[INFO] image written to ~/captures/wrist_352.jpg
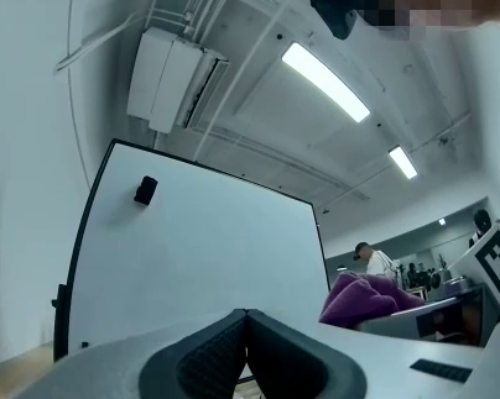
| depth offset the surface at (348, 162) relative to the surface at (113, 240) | 3.04 m |
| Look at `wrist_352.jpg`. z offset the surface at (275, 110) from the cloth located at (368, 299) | 2.39 m |
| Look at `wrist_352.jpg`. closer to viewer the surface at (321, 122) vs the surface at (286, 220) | the surface at (286, 220) |
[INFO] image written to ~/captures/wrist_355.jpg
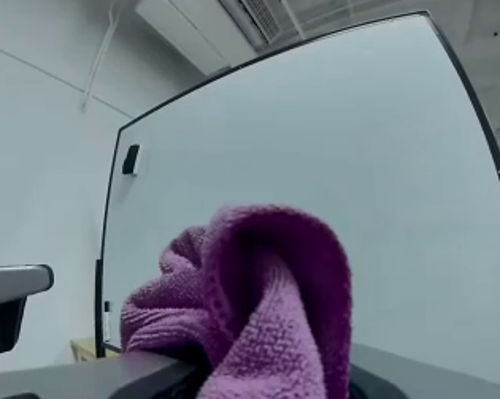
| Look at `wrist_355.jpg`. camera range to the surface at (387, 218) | 0.40 m |
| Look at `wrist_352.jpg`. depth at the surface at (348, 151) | 3.27 m |
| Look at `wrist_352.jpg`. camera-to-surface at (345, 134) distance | 2.90 m |
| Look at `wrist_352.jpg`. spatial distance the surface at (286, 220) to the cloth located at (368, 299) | 0.88 m |
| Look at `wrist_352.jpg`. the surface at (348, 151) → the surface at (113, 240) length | 3.74 m |
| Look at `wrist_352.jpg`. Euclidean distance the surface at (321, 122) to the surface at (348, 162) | 1.28 m |
